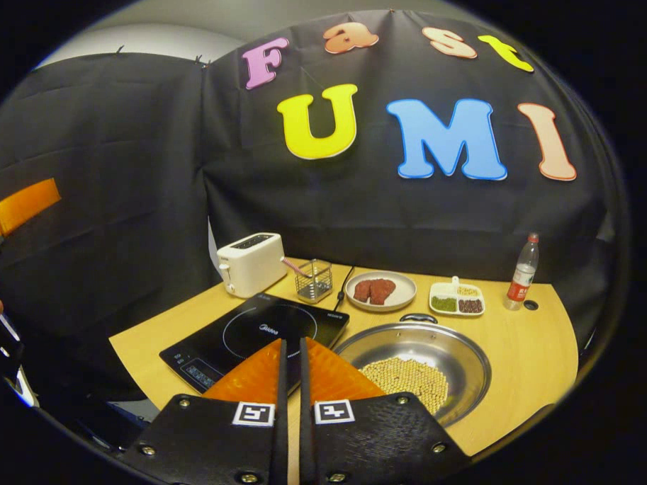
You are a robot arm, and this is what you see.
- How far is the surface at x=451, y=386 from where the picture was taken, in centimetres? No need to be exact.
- I'd say 27 centimetres.
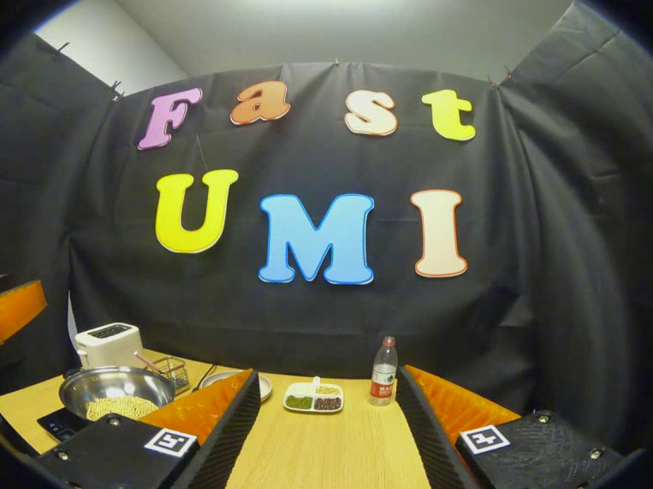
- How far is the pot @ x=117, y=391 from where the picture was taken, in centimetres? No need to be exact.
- I'd say 43 centimetres.
